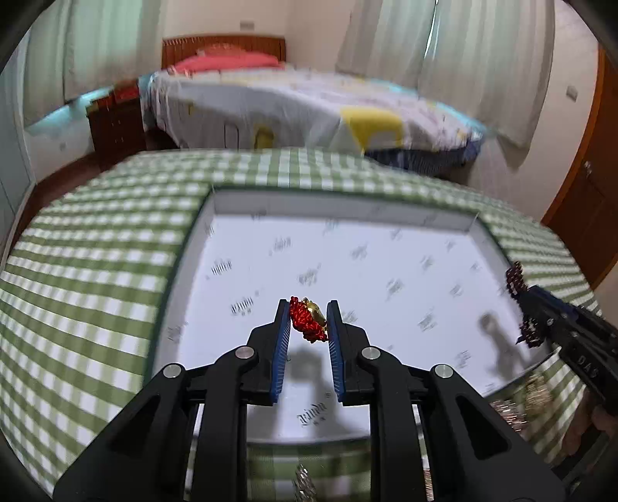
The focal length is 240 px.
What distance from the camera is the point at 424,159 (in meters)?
0.74

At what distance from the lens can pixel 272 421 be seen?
0.12 metres

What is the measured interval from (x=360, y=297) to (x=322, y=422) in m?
0.10

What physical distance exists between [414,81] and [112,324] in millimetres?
1988

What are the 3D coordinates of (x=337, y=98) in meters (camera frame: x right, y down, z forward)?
(0.069, -0.376, 0.506)

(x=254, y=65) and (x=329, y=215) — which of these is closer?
(x=329, y=215)

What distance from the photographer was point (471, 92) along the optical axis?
1015mm

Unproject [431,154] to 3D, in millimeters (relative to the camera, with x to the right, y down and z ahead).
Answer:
(449, -350, 746)

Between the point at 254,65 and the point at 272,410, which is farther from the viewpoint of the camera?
the point at 254,65

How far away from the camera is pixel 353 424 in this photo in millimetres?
118

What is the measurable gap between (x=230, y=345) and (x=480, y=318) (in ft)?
0.74

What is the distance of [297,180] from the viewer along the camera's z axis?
30.7cm

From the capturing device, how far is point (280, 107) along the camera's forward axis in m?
0.48

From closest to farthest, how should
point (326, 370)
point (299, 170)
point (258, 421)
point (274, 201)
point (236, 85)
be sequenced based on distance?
point (258, 421) < point (326, 370) < point (274, 201) < point (299, 170) < point (236, 85)

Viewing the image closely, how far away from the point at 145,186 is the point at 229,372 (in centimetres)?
31.3

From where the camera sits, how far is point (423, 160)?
72.8 cm

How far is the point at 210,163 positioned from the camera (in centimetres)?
30.8

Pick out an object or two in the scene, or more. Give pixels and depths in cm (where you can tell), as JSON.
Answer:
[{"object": "dark beaded bracelet", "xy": [516, 279]}, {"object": "gold charm", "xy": [314, 310]}, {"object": "white box", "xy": [270, 231], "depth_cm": 23.0}, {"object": "green checked tablecloth", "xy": [96, 270]}]
